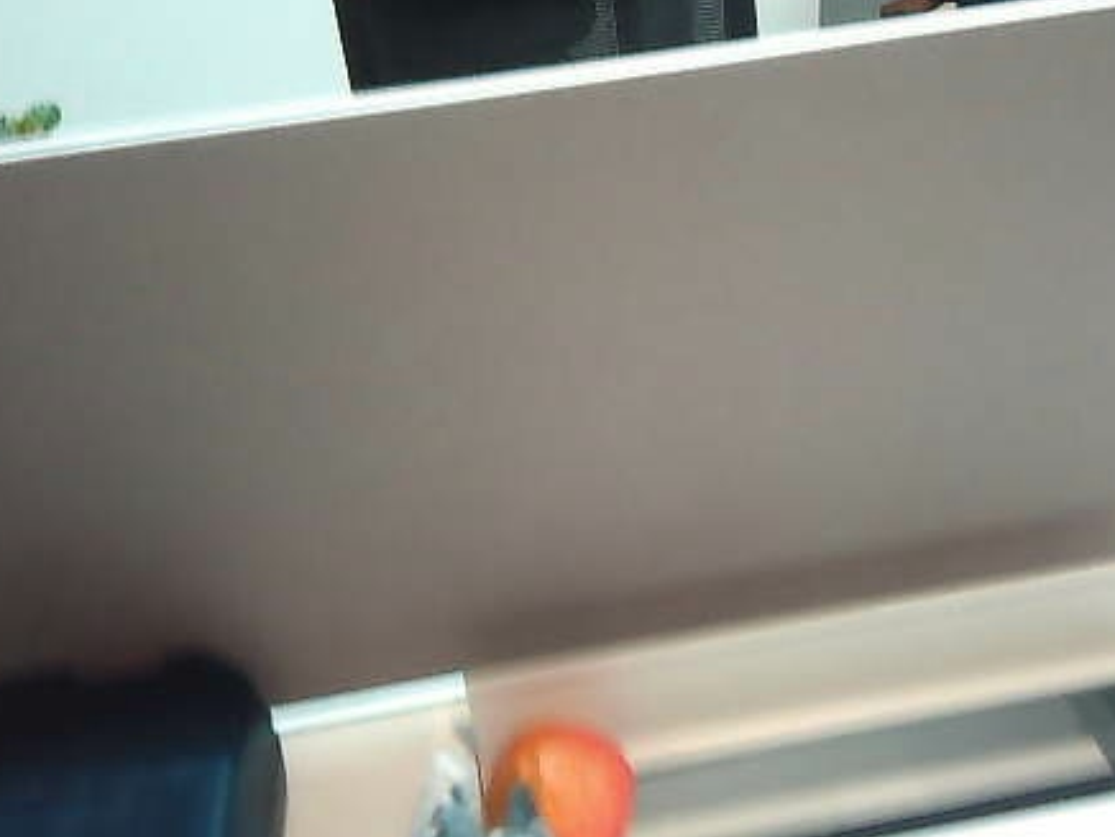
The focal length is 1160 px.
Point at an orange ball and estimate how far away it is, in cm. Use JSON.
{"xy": [574, 797], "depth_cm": 53.0}
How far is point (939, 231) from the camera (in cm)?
51.2
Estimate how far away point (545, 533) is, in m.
0.572
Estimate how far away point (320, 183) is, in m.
0.452
